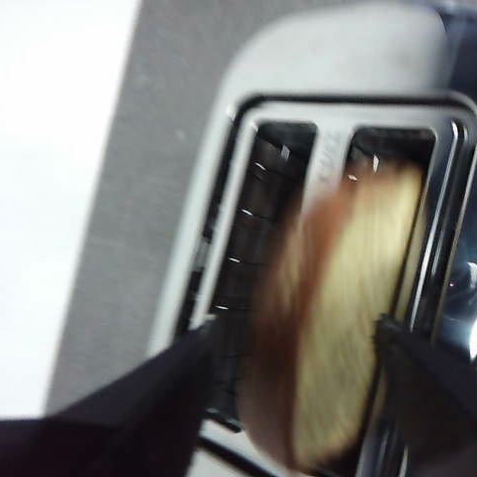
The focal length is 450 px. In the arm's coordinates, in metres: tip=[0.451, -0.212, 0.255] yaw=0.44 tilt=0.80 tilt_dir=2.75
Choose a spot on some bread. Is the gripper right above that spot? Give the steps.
Bread: pixel (328, 283)
Where the gripper would land: (367, 330)
Error right in the picture ≈ -0.013 m
Error up in the picture ≈ 0.018 m
Picture right, in the arm's axes = (cos(yaw), sin(yaw)) = (cos(0.44), sin(0.44)) = (0.905, 0.426)
Picture up, in the arm's axes = (-sin(yaw), cos(yaw)) = (-0.426, 0.905)
Move = error right × picture right + error up × picture up = -0.013 × (0.905, 0.426) + 0.018 × (-0.426, 0.905) = (-0.019, 0.011) m
Goal = tip + move = (0.451, -0.212) + (-0.019, 0.011) = (0.432, -0.201) m
Distance to move = √((-0.019)² + 0.011²) = 0.022 m
Lined up (within 0.02 m)? 0.022 ≥ 0.02, so no
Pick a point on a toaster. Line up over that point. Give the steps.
Toaster: pixel (335, 88)
Where the gripper would land: (367, 330)
Error right in the picture ≈ -0.018 m
Error up in the picture ≈ 0.110 m
Picture right, in the arm's axes = (cos(yaw), sin(yaw)) = (cos(0.44), sin(0.44)) = (0.905, 0.426)
Picture up, in the arm's axes = (-sin(yaw), cos(yaw)) = (-0.426, 0.905)
Move = error right × picture right + error up × picture up = -0.018 × (0.905, 0.426) + 0.110 × (-0.426, 0.905) = (-0.063, 0.092) m
Goal = tip + move = (0.451, -0.212) + (-0.063, 0.092) = (0.388, -0.120) m
Distance to move = √((-0.063)² + 0.092²) = 0.112 m
Lined up to begin with (within 0.02 m)? 0.112 ≥ 0.02, so no
